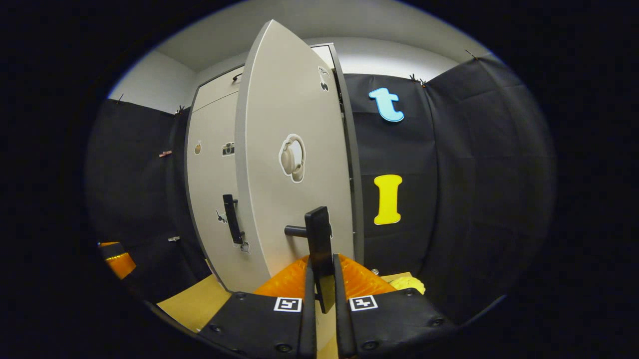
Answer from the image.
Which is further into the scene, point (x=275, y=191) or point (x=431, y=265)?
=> point (x=431, y=265)
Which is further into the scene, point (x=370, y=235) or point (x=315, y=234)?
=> point (x=370, y=235)
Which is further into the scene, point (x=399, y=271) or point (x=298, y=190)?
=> point (x=399, y=271)
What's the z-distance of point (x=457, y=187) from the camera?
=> 0.604 m
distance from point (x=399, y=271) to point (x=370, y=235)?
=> 0.398 m
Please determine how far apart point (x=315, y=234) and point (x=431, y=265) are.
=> 1.062 m
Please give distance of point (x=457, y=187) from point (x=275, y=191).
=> 0.880 m
